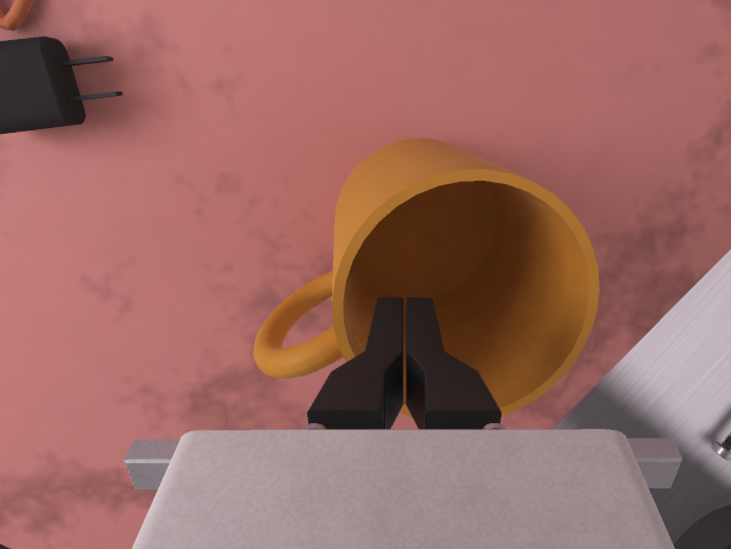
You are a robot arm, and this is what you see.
**Question:** Using depth, how far is point (48, 434) from the charger @ (26, 84)? Give it in cm. Just the number.
**Answer:** 16.3

**Question:** Using depth, how far is point (488, 174) from the mug @ (456, 255)? Give it in cm. Just the number.
**Answer:** 11.4

**Question:** Using depth, how far is point (567, 215) from point (725, 485)? Give it in cm. Just the number.
**Answer:** 27.0

**Question:** Using depth, how far is point (256, 109) from point (98, 387)? Give it in cm. Just the number.
**Answer:** 15.1

**Question:** Is the charger @ (26, 84) or point (48, 434) the nearer one?
**Answer:** charger @ (26, 84)

